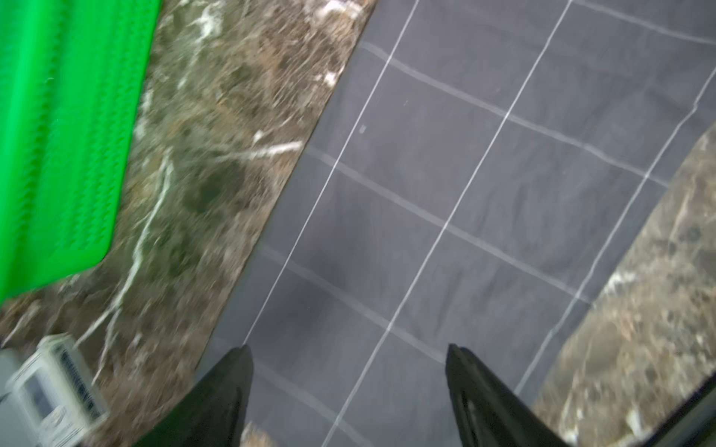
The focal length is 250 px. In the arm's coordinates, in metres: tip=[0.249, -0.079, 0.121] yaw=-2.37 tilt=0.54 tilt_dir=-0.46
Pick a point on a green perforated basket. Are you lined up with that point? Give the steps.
Green perforated basket: at (73, 45)
Going straight down, the gripper lands at: (379, 290)
Gap right in the image: about -0.198 m
Gap up in the image: about 0.162 m
Image right, in the arm's axes = (cos(yaw), sin(yaw)) = (cos(-2.37), sin(-2.37)) = (-0.717, -0.697)
Image up, in the arm's axes = (-sin(yaw), cos(yaw)) = (0.697, -0.717)
Move = gap right * image right + gap up * image up = -0.198 * (-0.717, -0.697) + 0.162 * (0.697, -0.717) = (0.255, 0.022) m
Target = tip + move = (0.249, -0.079) + (0.255, 0.022) = (0.504, -0.057) m
Length of the move = sqrt(0.255^2 + 0.022^2) = 0.256 m
Lined up (within 0.02 m)? 0.256 >= 0.02, so no
